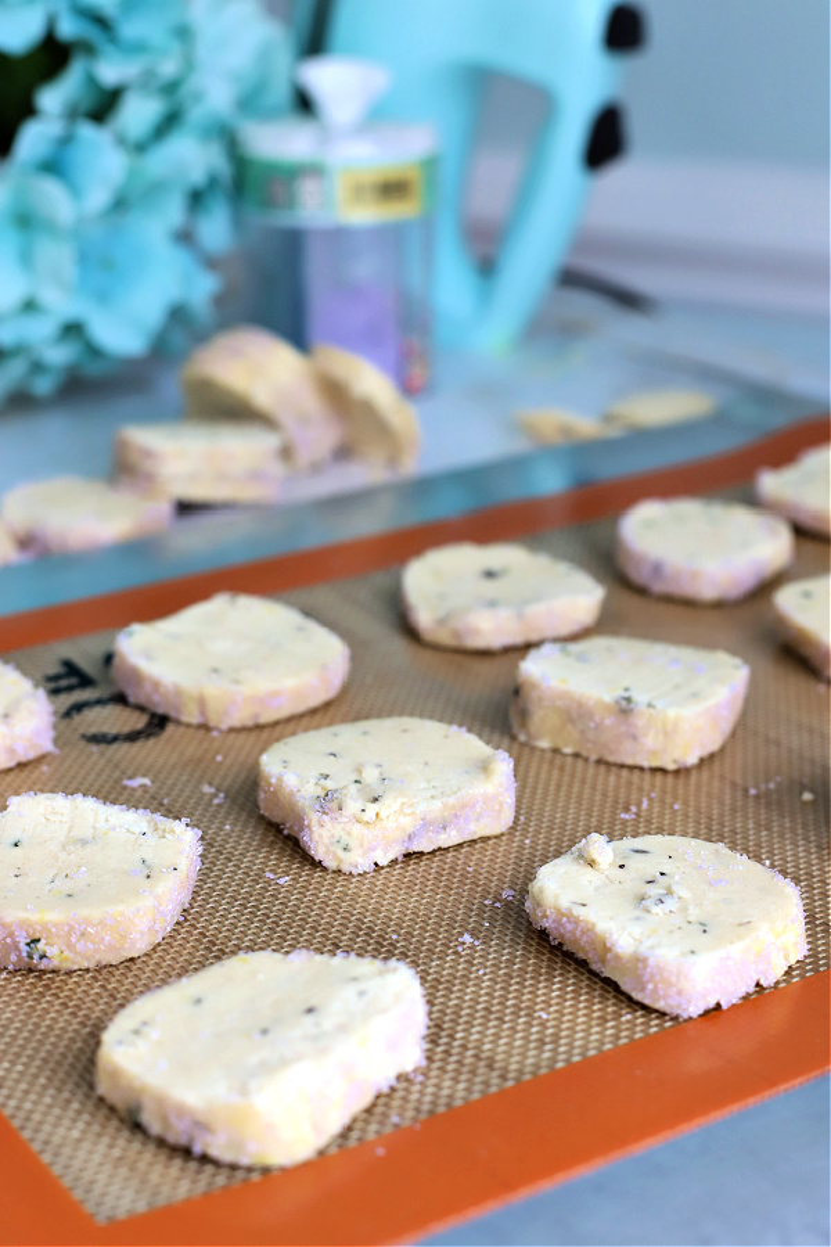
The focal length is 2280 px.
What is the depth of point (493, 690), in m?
0.456
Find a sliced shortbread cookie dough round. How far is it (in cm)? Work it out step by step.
Position in the image: (262, 1052)
Endpoints: (99, 1091), (425, 1016)
Apparent size = √((425 - 99)² + (1091 - 1016)²) = 335 px
Real size ≈ 5.3 cm
Depth = focal length × real size / apparent size = 2280 × 5.3 / 335 = 36.1 cm
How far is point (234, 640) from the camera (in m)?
0.456
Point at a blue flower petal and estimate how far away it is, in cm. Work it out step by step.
Position in the image: (125, 284)
Endpoints: (121, 355), (128, 218)
Apparent size = √((128 - 121)² + (355 - 218)²) = 137 px
Real size ≈ 3.6 cm
Depth = focal length × real size / apparent size = 2280 × 3.6 / 137 = 59.9 cm
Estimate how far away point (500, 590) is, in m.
0.476
